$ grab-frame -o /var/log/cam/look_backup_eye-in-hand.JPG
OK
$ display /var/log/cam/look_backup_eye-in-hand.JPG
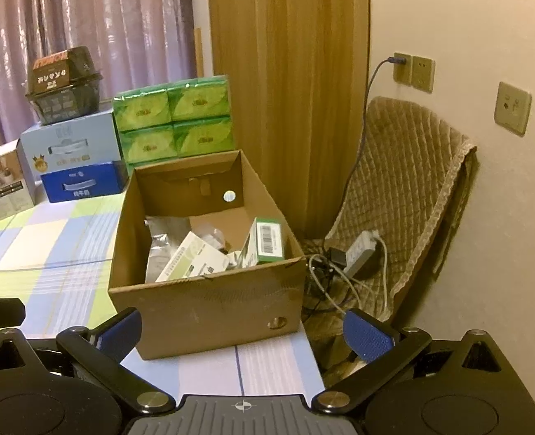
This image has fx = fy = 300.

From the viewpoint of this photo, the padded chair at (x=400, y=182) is 77.0 centimeters away.
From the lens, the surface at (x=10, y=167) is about 59.6 centimeters away.
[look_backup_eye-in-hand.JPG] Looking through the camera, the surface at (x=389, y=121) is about 79.4 centimeters away.
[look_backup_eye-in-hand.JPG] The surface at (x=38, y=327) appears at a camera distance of 37.2 centimeters.
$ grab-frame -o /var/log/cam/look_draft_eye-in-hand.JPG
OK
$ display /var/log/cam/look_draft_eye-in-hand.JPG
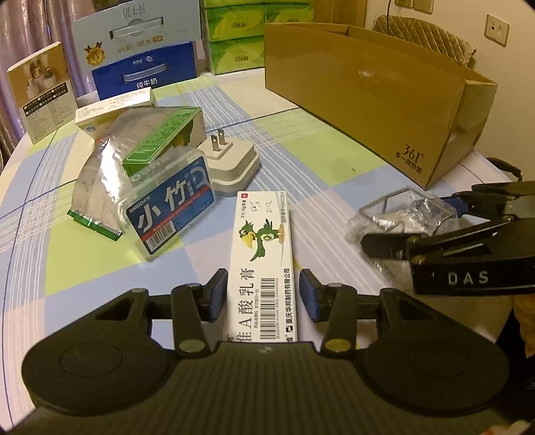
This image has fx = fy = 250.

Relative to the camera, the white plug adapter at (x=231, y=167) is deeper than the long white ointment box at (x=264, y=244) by 6.0 centimeters.
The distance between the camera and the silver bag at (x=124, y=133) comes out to 22.3 centimeters.
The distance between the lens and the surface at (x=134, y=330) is 6.1 centimeters.
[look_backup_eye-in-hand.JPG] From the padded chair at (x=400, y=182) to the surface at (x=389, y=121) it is 17.6 centimeters.
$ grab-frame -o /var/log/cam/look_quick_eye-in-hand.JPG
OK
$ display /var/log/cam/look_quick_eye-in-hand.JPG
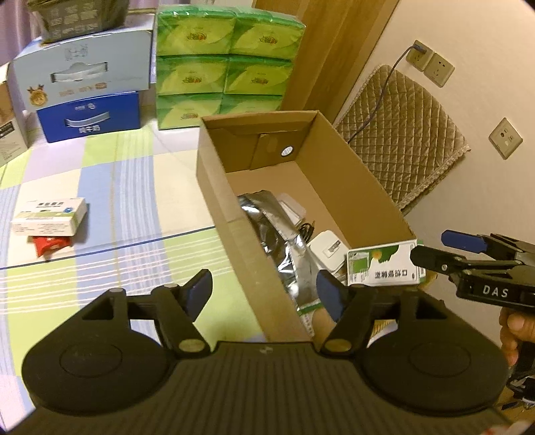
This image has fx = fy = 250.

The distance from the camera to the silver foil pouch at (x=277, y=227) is 30.4 centimeters.
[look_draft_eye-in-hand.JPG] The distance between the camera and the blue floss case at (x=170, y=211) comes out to 17.7 centimeters.
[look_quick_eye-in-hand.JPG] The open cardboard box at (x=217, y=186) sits 31.4 centimeters from the camera.
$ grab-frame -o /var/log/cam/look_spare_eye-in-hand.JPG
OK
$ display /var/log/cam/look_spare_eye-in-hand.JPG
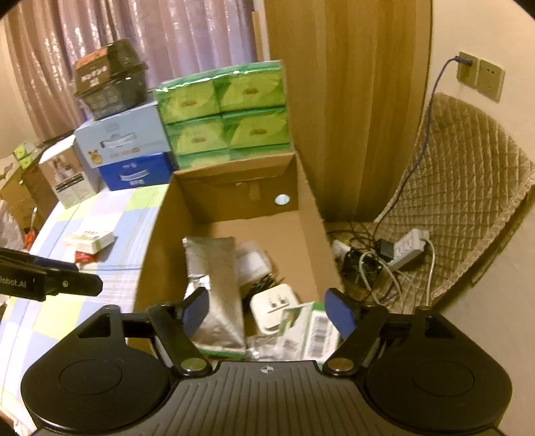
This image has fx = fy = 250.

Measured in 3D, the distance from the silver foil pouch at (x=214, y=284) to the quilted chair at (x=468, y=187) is 59.6 centimeters.
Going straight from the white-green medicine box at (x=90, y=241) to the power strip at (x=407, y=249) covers 80.6 centimeters.
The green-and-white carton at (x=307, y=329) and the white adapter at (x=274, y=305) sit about 13.8 centimeters from each other.
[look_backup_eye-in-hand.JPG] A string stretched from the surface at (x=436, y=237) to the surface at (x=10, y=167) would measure 113.1 centimeters.
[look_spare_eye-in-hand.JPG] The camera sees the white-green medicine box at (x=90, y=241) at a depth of 42.7 centimeters.
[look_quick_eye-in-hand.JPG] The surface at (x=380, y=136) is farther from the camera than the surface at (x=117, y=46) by 46.7 centimeters.
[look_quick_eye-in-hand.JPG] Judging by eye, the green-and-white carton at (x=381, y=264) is 30.4 centimeters from the camera.
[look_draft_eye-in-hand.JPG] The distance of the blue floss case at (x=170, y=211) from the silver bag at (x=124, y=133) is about 12.2 centimeters.
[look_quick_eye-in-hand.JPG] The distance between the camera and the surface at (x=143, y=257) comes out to 32.3 centimeters.
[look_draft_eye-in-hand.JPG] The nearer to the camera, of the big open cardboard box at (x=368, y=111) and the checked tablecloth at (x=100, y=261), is the checked tablecloth.
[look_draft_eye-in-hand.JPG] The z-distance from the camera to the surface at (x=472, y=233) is 9.3 centimeters.
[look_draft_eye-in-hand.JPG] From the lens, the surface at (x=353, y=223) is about 18.9 centimeters away.
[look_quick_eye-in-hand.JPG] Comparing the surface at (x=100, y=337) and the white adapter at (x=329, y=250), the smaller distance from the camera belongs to the surface at (x=100, y=337).
